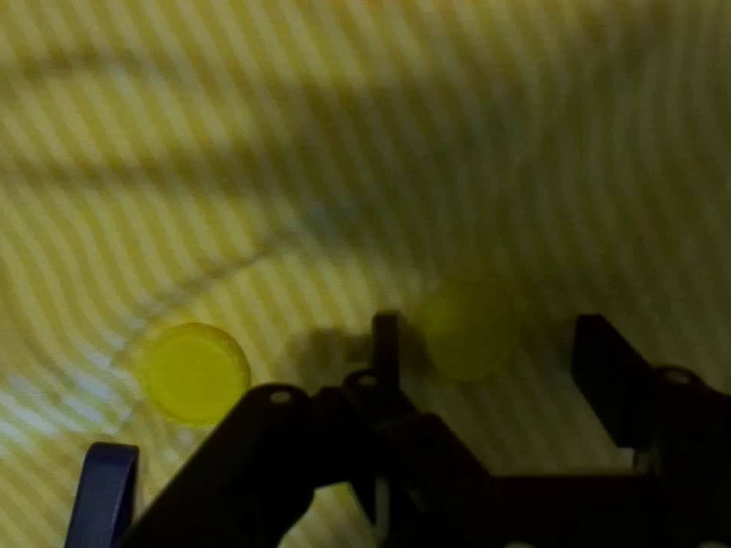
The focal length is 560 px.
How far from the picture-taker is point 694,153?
5.69 inches

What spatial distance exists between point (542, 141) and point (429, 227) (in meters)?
0.04

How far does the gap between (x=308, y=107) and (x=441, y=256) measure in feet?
0.18

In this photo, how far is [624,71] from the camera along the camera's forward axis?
0.465ft

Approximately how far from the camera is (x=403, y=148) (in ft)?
0.49

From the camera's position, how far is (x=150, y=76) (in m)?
0.15

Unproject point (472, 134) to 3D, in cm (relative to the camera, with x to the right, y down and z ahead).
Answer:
(2.9, -3.7, 14.9)

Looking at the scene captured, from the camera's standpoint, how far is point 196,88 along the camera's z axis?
15.2 cm

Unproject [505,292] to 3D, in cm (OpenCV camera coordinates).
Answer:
(4.1, 0.5, 16.0)

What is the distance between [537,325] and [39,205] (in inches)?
5.75

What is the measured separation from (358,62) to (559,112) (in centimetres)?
5.4

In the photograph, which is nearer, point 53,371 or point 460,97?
point 460,97

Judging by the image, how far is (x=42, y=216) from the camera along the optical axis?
0.532 ft

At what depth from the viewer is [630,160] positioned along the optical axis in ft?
0.48

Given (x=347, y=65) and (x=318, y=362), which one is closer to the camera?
(x=347, y=65)

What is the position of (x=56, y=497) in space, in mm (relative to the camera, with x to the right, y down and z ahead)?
(-103, 75, 191)

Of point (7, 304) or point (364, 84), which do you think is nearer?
point (364, 84)

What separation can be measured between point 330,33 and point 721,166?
109mm

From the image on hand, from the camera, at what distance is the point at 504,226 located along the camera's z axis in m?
0.15

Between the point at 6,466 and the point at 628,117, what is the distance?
0.22 meters

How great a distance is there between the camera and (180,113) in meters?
0.15
